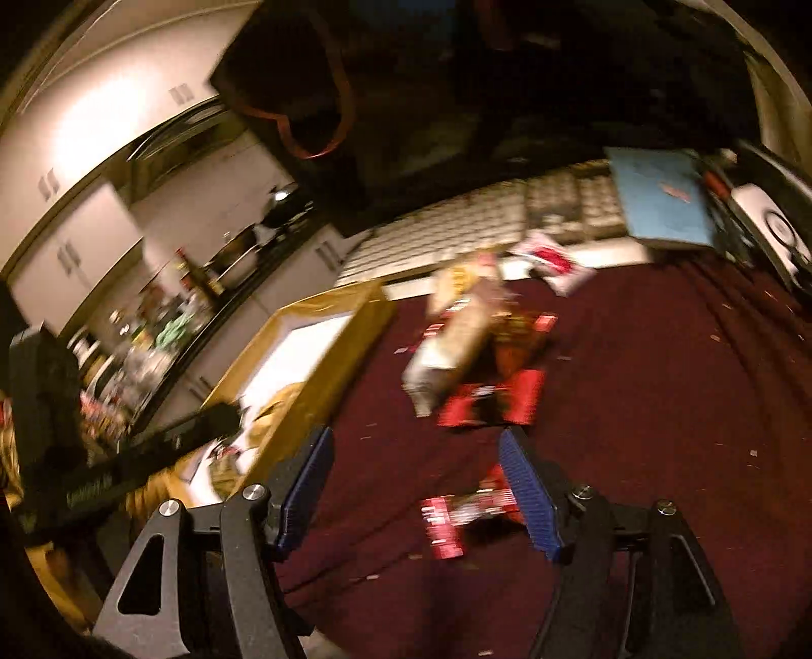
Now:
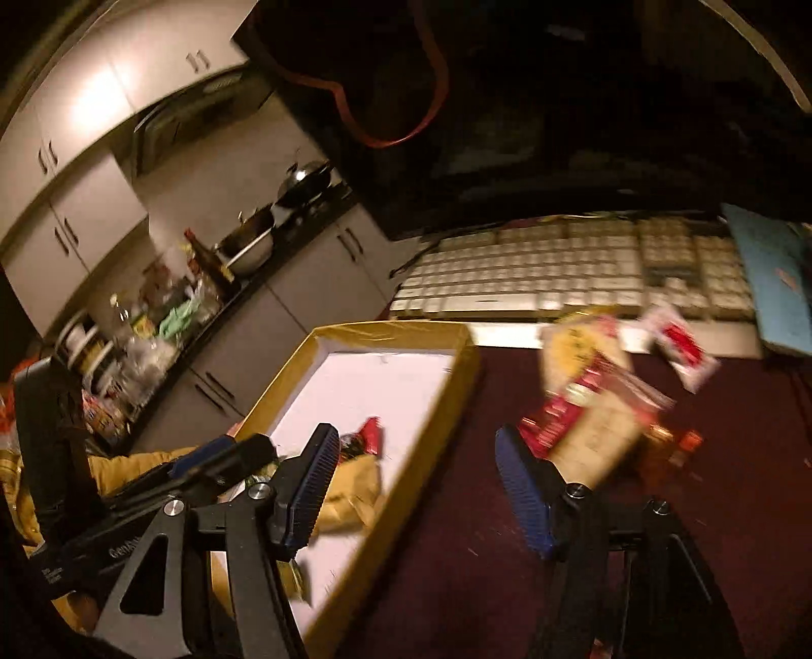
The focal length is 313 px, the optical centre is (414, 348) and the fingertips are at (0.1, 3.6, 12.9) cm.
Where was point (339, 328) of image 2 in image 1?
[295, 305]
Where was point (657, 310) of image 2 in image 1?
[530, 240]
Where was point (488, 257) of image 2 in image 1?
[407, 234]
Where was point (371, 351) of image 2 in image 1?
[320, 320]
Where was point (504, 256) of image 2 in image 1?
[419, 231]
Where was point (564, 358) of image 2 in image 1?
[446, 288]
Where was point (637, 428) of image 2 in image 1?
[486, 317]
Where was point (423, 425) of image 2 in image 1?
[331, 344]
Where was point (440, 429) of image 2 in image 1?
[350, 350]
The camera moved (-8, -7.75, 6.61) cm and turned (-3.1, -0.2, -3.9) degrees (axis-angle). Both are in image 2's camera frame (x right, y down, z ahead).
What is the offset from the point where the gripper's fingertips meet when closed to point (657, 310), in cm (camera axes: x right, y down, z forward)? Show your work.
In image 1: (530, 240)
Lens distortion: too large to triangulate
Estimated depth ≈ 19.7 cm
Right of the camera ≈ 19.8 cm
Down from the camera ≈ -3.1 cm
Offset = (right, down, depth) - fingertips = (19.8, -3.1, 19.7) - (0.1, 3.6, 12.9) = (19.7, -6.7, 6.8) cm
Between the fingers? no
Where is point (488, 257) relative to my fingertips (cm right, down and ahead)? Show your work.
In image 1: (407, 234)
Lens distortion: small
Without the rotation = (407, 234) rotated by (3.1, 0.2, 3.9) degrees = (416, 214)
Parallax in x = 416 - 488 = -72 px
Pixels from centre = 416 - 414 = 2 px
Depth = (focal length · move right - pixels from centre · move ahead) / parallax = (313 · (-8) - 2 · 6.61) / (-72) = (-2504 - 13.22) / (-72) = -2517.22 / (-72) = 35.0 cm
Right of the camera ≈ 8.8 cm
Down from the camera ≈ -10.6 cm
Offset = (right, down, depth) - fingertips = (8.8, -10.6, 35.0) - (0.1, 3.6, 12.9) = (8.7, -14.2, 22.1) cm
Between the fingers? no
